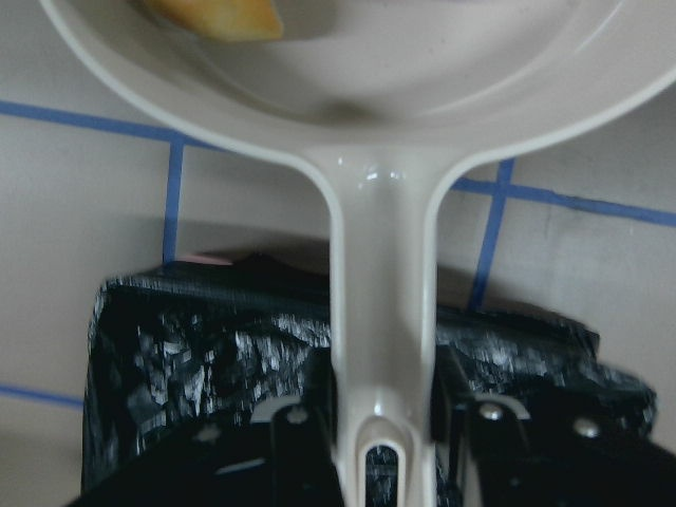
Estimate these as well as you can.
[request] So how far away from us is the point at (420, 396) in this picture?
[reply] 14.3 cm
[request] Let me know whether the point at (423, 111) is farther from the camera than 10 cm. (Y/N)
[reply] Y
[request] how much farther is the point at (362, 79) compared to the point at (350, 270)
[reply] 4.3 cm
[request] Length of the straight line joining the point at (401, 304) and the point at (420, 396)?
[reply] 2.7 cm
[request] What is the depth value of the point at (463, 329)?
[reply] 28.6 cm
